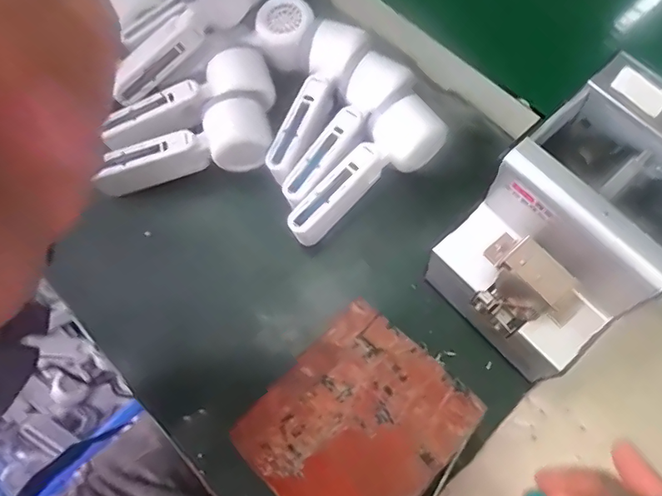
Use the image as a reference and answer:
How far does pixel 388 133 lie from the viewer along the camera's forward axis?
43.5cm

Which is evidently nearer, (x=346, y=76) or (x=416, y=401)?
(x=416, y=401)

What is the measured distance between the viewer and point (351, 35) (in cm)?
45.9

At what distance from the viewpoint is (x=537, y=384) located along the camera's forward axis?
39.0 cm

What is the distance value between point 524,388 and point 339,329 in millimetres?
157

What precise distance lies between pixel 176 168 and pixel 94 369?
0.634 meters

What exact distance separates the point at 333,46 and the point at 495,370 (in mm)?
323

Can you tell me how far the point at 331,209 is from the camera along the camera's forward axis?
43.1cm

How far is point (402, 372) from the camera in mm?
371

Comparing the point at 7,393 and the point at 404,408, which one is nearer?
the point at 7,393

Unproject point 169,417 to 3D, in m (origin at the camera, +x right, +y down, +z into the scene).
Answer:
(-0.128, 0.135, 0.409)

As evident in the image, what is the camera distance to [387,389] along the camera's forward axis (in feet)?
1.207

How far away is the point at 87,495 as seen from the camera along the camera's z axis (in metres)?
0.512

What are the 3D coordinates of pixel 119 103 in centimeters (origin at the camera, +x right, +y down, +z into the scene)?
(-18.9, -13.0, 46.3)

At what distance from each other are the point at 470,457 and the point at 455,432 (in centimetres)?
4.8

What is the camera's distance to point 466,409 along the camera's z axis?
0.355 m

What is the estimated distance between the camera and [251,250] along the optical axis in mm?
502

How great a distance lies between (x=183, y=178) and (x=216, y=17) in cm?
15.5

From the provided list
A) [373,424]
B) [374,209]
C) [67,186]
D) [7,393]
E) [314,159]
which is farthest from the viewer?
[374,209]

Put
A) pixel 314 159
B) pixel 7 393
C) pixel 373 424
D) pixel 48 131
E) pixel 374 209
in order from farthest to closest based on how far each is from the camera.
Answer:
pixel 374 209, pixel 314 159, pixel 373 424, pixel 7 393, pixel 48 131

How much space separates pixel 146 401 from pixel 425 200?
0.315m

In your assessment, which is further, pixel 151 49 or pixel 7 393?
pixel 151 49

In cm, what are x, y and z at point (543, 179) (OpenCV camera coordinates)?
(15.5, -5.0, 35.3)
